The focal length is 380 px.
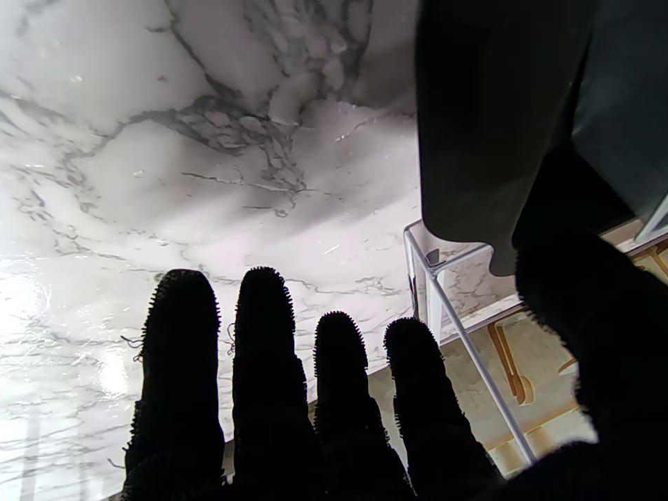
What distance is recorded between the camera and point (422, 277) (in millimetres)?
303

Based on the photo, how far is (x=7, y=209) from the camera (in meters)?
0.13

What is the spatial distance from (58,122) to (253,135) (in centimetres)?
5.6

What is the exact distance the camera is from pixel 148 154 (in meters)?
0.13

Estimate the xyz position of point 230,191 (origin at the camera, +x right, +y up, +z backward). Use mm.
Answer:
(-41, 24, -159)

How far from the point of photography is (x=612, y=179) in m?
0.17

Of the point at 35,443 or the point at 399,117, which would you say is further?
the point at 35,443

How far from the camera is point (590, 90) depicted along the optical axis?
0.494 feet

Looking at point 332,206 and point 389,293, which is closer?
point 332,206

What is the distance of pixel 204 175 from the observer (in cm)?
14.7

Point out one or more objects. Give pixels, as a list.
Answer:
- white metal shelf leg (466,342)
- black tray (486,124)

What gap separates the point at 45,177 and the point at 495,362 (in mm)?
703

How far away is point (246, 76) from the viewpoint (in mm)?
121

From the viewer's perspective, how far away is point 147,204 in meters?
0.15

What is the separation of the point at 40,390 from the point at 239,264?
0.15m

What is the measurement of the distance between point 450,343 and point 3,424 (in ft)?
2.06

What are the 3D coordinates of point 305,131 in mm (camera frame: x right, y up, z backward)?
(-11, 45, -146)

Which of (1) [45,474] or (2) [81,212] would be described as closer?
(2) [81,212]
